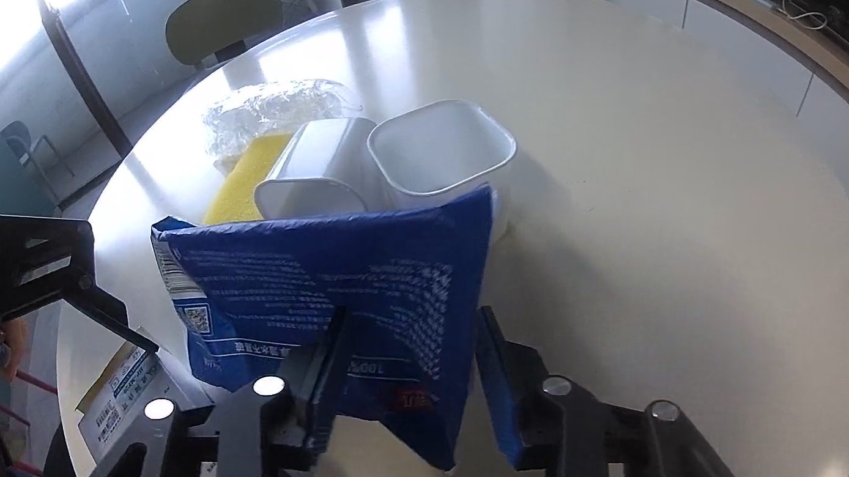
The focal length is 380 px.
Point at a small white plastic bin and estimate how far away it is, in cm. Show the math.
Location: (437, 151)
Edges: (371, 132), (508, 181)
Span in pixels = √((508 - 371)² + (181 - 132)²) = 145 px
True span ≈ 7.1 cm
Depth = focal length · true span / span in pixels = 380 · 7.1 / 145 = 18.6 cm
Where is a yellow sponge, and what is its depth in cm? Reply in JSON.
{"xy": [233, 203], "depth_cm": 21.5}
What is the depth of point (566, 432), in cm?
6.2
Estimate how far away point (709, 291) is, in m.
0.155
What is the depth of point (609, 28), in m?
0.364
